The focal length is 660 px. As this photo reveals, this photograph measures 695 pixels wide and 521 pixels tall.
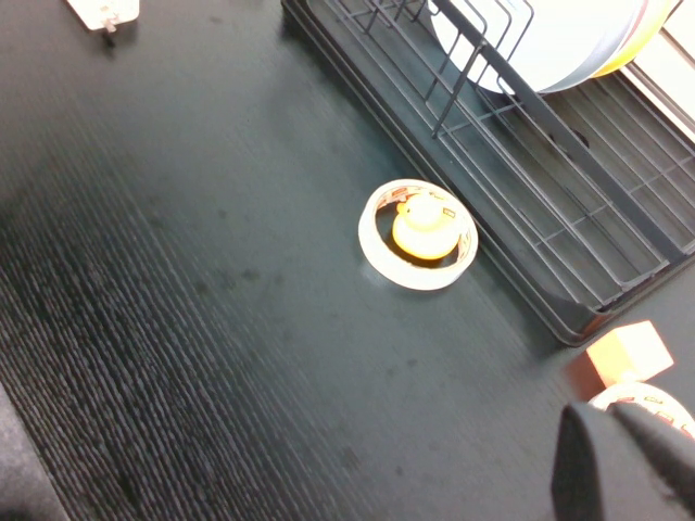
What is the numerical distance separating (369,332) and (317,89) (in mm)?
232

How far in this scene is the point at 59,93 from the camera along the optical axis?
1.607 ft

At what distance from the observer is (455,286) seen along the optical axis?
1.678 ft

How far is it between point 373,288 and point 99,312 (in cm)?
18.9

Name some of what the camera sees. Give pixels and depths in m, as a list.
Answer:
- tape roll [418,234]: 0.492 m

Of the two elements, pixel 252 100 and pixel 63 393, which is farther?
pixel 252 100

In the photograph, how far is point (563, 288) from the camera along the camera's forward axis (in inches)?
20.52

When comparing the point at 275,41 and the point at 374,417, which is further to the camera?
the point at 275,41

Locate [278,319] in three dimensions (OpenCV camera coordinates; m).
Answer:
(-0.046, 0.031, 0.450)

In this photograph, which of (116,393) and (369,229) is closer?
(116,393)

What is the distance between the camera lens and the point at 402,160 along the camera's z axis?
1.840 feet

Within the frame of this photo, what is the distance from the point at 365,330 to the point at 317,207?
0.107 metres

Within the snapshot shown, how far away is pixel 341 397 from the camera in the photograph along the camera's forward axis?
43.6 cm

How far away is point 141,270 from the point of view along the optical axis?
0.439 meters

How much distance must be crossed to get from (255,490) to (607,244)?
0.366 m

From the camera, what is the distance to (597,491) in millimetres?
91

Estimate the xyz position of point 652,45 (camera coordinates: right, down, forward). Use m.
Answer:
(0.321, -0.241, 0.697)

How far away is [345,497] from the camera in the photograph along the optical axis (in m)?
0.404
